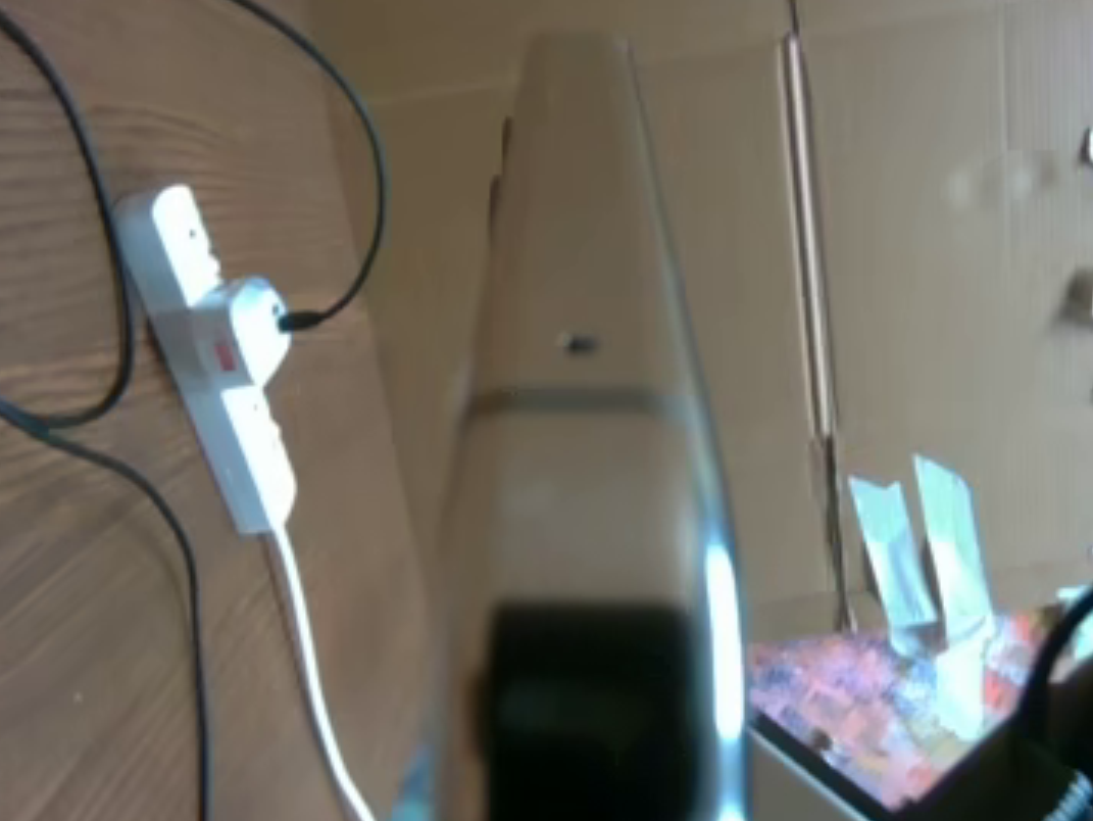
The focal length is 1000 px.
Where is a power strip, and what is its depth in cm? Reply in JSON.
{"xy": [215, 320], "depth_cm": 52.4}
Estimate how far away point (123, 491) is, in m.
0.486
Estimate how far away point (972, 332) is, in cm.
99.6
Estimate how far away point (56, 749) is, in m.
0.406
